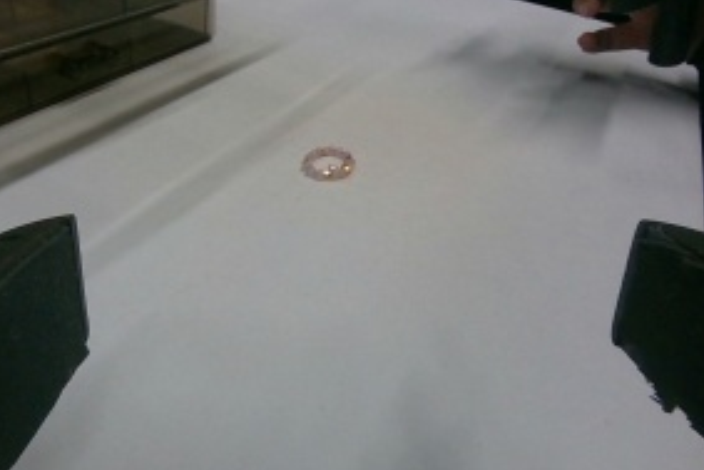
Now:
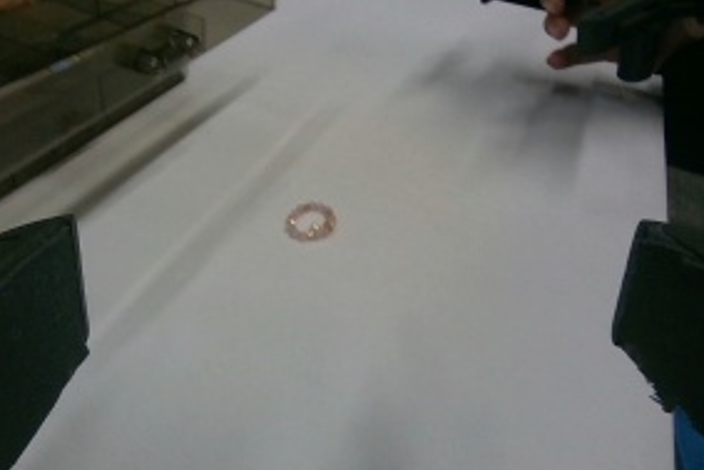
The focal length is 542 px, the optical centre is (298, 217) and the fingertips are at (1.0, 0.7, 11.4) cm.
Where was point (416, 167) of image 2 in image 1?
[438, 128]
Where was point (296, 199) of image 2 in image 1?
[315, 143]
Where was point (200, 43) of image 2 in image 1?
out of view
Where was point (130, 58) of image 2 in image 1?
out of view
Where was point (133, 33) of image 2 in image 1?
out of view
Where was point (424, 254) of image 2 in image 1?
[443, 202]
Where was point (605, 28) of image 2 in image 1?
out of view
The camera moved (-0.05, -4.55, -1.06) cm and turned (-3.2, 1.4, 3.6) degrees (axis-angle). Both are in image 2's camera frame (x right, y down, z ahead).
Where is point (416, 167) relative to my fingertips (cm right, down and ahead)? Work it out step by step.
Same point in image 1: (438, 128)
Lens distortion: small
Corrected for the turn = (438, 128) rotated by (3.2, -1.4, -3.6) degrees = (419, 89)
Shift in y = 89 - 167 = -78 px
Pixels from centre = 89 - 217 = -128 px
Depth = (focal length * move down - pixels from centre * move ahead) / shift = (542 * (-4.55) - (-128) * (-1.06)) / (-78) = (-2466.1 - 135.68) / (-78) = -2601.78 / (-78) = 33.4 cm
Right of the camera = (x - centre x) * depth / focal length = (416 - 298) * 33.4 / 542 = 7.3 cm
Down from the camera = (y - centre y) * depth / focal length = (167 - 217) * 33.4 / 542 = -3.1 cm
Offset = (right, down, depth) - fingertips = (7.3, -3.1, 33.4) - (1.0, 0.7, 11.4) = (6.3, -3.8, 22.0) cm
Is that point where the fingertips would close? no
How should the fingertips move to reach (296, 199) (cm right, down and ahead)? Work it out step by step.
Same point in image 1: (315, 143)
Lens distortion: small
Corrected for the turn = (315, 143) rotated by (3.2, -1.4, -3.6) degrees = (296, 111)
Shift in y = 111 - 199 = -88 px
Pixels from centre = 111 - 217 = -106 px
Depth = (focal length * move down - pixels from centre * move ahead) / shift = (542 * (-4.55) - (-106) * (-1.06)) / (-88) = (-2466.1 - 112.36) / (-88) = -2578.46 / (-88) = 29.3 cm
Right of the camera = (x - centre x) * depth / focal length = (296 - 298) * 29.3 / 542 = -0.1 cm
Down from the camera = (y - centre y) * depth / focal length = (199 - 217) * 29.3 / 542 = -1.0 cm
Offset = (right, down, depth) - fingertips = (-0.1, -1.0, 29.3) - (1.0, 0.7, 11.4) = (-1.1, -1.7, 17.9) cm
Is that point where the fingertips would close? no
